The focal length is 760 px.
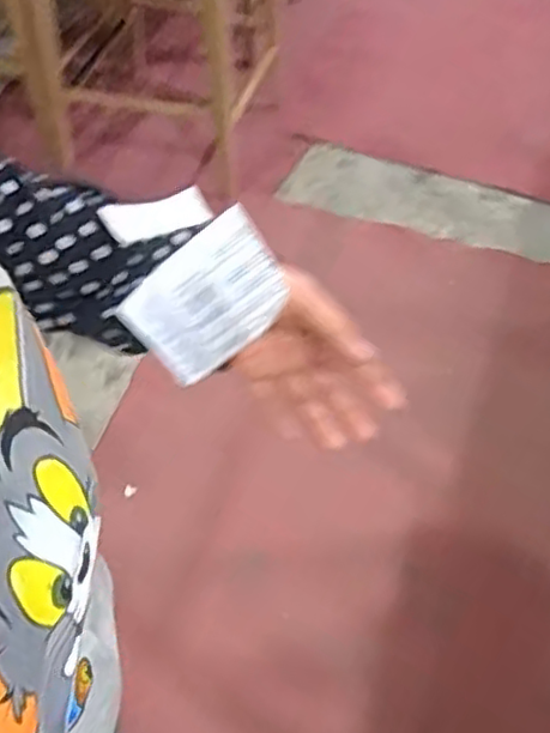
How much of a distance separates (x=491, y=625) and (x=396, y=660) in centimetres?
18.5

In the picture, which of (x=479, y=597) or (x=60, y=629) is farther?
(x=479, y=597)

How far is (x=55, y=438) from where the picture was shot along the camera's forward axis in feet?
0.984

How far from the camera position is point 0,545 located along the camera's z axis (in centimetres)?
26.8

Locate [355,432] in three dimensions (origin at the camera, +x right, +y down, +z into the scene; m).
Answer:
(0.055, 0.047, 0.532)

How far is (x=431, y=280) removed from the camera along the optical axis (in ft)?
6.259

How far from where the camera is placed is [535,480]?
1.576m

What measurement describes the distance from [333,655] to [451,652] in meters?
0.206

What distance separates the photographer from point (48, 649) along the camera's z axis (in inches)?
11.46

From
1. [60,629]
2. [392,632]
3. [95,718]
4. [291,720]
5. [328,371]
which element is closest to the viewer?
[60,629]

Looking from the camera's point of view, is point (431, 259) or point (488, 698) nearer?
point (488, 698)

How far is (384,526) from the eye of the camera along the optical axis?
1.483 m

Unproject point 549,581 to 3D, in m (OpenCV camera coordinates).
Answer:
(0.502, 0.397, 1.417)

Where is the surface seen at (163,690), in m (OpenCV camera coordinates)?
(-0.182, 0.532, 1.206)

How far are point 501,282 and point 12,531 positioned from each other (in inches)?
68.71

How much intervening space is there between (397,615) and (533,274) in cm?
91.9

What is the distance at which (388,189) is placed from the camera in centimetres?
211.0

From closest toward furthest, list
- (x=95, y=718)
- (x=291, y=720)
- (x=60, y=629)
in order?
1. (x=60, y=629)
2. (x=95, y=718)
3. (x=291, y=720)

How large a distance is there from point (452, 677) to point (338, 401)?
0.961 m

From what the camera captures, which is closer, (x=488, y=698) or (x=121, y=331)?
(x=121, y=331)

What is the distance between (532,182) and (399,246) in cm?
58.5

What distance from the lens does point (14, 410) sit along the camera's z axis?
0.279 meters

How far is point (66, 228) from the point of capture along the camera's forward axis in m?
0.461
